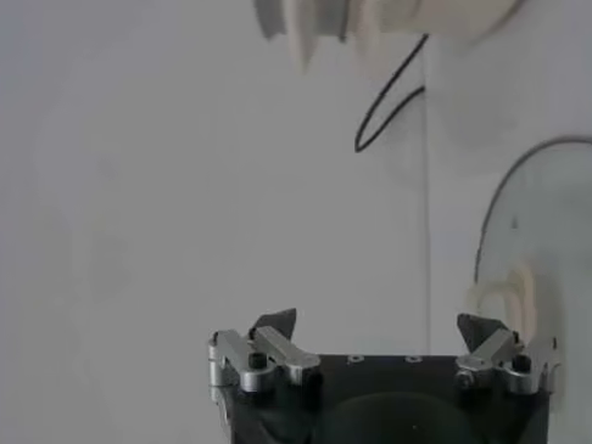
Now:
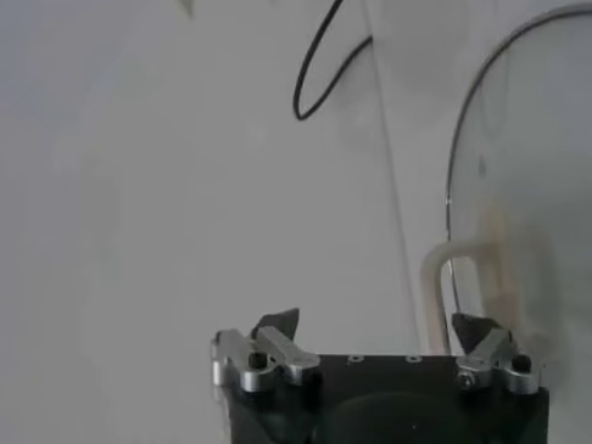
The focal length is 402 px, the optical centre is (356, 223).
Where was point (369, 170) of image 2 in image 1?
[407, 201]
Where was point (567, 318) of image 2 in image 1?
[566, 348]
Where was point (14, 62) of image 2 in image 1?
[123, 71]
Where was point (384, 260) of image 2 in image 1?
[409, 281]
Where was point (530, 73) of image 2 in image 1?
[562, 171]
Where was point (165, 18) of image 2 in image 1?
[252, 49]
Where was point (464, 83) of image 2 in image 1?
[508, 157]
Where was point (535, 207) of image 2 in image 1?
[553, 265]
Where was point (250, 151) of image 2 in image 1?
[308, 171]
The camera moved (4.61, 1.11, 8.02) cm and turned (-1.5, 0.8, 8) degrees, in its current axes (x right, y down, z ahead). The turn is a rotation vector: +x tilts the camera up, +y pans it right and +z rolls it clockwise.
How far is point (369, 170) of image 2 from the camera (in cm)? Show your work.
Match in image 1: (407, 201)
Lens distortion: small
With the camera's turn undone = (407, 201) rotated by (1.5, -0.8, -8) degrees = (397, 184)
Disparity in x = 397 - 369 = 28 px
Pixels from centre = 397 - 356 = 41 px
Depth = (focal length · move right - pixels from centre · move ahead) / disparity = (402 · 4.61 - 41 · 8.02) / 28 = (1853.22 - 328.82) / 28 = 1524.4 / 28 = 54.4 cm
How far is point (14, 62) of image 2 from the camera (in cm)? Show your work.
Match in image 1: (123, 71)
Lens distortion: small
With the camera's turn undone = (123, 71) rotated by (1.5, -0.8, -8) degrees = (93, 93)
Disparity in x = 93 - 14 = 79 px
Pixels from centre = 93 - 356 = -263 px
Depth = (focal length · move right - pixels from centre · move ahead) / disparity = (402 · 4.61 - (-263) · 8.02) / 79 = (1853.22 - (-2109.26)) / 79 = 3962.48 / 79 = 50.2 cm
